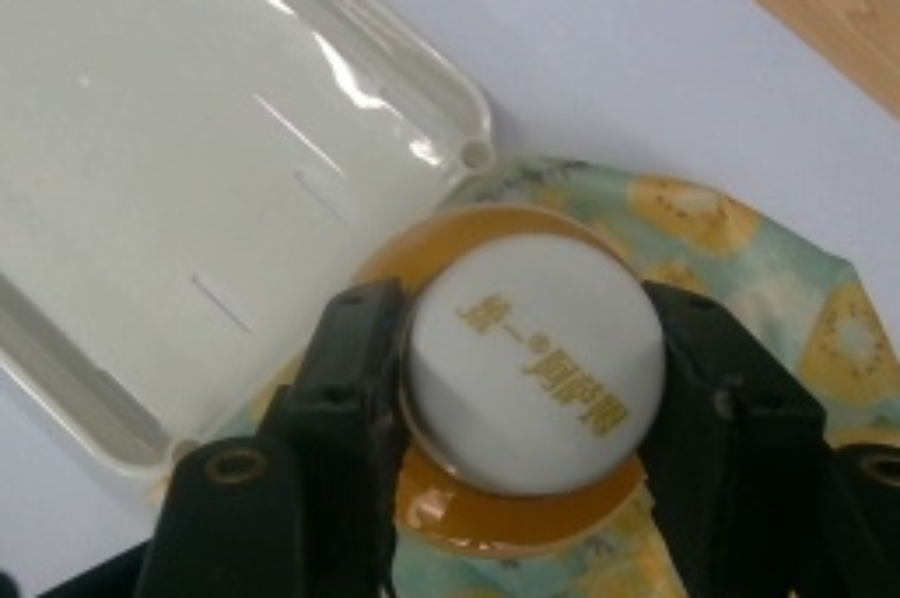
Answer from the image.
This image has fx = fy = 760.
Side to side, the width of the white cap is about 0.031 m.
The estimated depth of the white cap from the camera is 0.091 m.
